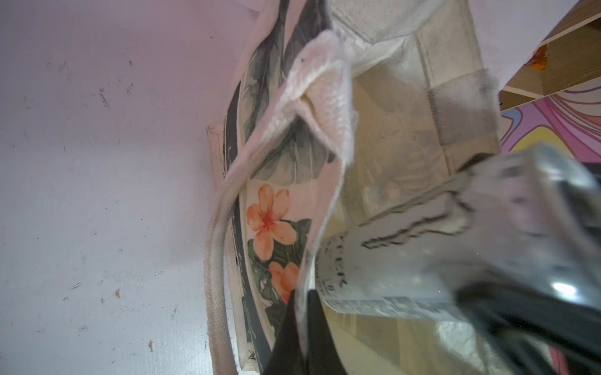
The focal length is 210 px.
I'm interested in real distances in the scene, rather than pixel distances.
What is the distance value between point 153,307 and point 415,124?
0.32 m

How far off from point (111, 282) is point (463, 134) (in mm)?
345

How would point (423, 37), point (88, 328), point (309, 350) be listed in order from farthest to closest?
point (88, 328) > point (423, 37) > point (309, 350)

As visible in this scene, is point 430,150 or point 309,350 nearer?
point 309,350

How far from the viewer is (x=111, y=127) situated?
0.775ft

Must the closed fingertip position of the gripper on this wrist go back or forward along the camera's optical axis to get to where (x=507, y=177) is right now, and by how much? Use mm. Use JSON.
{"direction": "back", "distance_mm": 26}

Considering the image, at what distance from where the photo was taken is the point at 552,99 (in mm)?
506

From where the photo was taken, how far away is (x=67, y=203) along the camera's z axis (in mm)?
212

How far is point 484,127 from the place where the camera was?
0.14 meters

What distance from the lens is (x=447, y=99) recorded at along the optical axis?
145 millimetres

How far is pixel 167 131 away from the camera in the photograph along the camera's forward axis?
0.26 m

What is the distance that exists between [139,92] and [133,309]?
0.761ft

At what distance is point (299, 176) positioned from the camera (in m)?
0.09

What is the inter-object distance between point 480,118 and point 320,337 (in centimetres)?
15.8

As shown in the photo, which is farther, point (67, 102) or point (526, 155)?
point (67, 102)

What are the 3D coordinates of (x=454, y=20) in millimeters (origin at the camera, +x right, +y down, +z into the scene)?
(96, -97, 133)

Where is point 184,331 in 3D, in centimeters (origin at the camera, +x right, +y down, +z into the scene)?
(-13.7, 16.1, 24.5)

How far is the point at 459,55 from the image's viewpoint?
13.6 centimetres

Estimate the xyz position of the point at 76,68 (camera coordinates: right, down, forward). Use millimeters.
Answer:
(-247, -118, 229)

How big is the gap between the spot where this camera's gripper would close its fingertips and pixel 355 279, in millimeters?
32

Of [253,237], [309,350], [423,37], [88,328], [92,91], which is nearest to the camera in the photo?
[309,350]

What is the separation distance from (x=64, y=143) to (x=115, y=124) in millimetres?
46

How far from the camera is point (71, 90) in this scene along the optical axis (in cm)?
22.5

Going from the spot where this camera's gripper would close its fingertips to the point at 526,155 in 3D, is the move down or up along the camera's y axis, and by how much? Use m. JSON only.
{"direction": "up", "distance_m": 0.060}

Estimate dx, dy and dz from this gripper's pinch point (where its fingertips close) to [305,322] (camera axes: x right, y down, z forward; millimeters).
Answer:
(2, -6, -21)

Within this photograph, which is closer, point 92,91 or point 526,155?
point 526,155
